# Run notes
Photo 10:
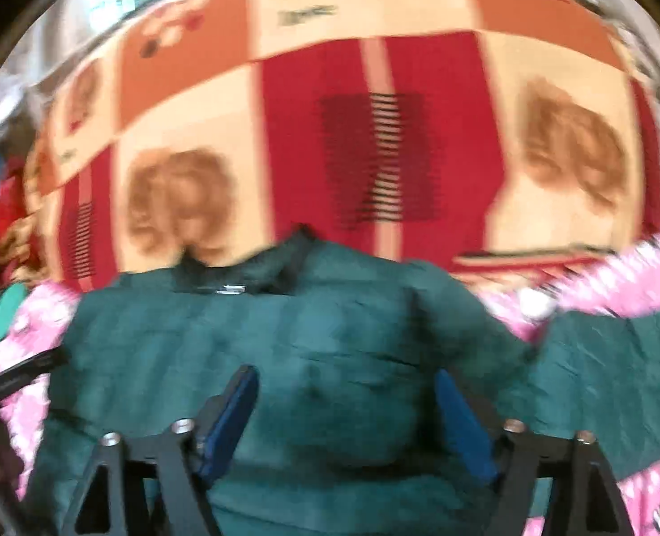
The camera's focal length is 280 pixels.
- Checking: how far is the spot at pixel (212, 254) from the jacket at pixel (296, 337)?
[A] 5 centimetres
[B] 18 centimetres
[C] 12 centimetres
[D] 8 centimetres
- B
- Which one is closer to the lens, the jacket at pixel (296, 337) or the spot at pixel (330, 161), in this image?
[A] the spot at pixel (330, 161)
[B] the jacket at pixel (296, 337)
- B
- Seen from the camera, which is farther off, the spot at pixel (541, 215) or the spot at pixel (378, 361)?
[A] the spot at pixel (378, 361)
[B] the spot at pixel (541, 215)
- B
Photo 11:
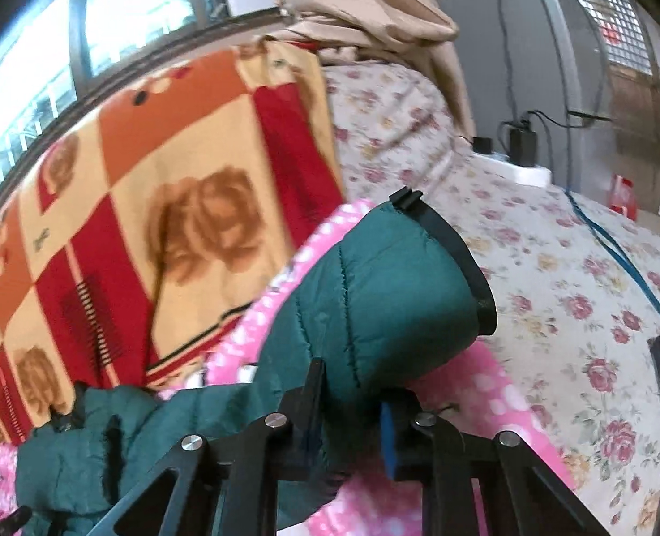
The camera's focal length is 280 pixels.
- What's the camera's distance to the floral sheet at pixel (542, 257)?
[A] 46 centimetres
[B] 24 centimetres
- B
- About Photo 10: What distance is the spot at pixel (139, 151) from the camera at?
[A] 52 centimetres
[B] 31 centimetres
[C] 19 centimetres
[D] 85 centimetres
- B
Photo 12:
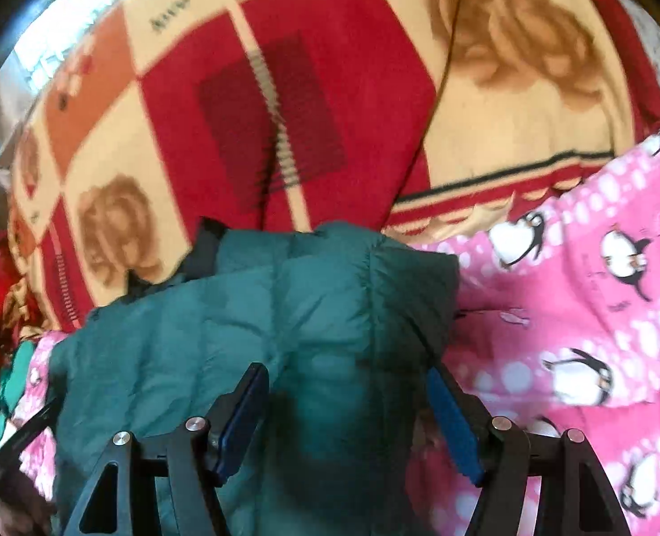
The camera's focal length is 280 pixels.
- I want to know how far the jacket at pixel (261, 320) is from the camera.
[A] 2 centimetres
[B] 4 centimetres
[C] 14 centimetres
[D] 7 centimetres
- C
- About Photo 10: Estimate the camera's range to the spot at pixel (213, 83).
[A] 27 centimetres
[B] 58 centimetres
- A
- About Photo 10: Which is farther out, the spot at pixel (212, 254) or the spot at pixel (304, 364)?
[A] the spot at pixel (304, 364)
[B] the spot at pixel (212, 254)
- B
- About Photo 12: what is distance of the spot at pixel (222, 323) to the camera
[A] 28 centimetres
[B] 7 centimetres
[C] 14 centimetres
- C
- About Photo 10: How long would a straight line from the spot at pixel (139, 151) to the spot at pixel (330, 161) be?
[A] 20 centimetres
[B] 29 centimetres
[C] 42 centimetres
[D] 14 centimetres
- B
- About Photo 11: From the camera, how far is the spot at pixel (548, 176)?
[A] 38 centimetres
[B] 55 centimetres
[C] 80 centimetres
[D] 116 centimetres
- A
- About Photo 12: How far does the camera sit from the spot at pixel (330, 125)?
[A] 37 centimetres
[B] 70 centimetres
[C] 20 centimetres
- C
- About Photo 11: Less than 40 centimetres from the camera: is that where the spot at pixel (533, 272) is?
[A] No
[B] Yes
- B
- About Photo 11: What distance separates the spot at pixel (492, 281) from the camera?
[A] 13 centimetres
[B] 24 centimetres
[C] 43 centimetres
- B
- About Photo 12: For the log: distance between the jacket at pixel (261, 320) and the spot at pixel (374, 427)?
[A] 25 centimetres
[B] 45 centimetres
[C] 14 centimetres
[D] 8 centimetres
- D
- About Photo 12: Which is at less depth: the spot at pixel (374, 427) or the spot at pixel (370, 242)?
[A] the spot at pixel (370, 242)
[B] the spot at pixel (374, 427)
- B
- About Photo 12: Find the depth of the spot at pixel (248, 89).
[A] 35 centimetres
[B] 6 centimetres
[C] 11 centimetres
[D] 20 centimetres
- D
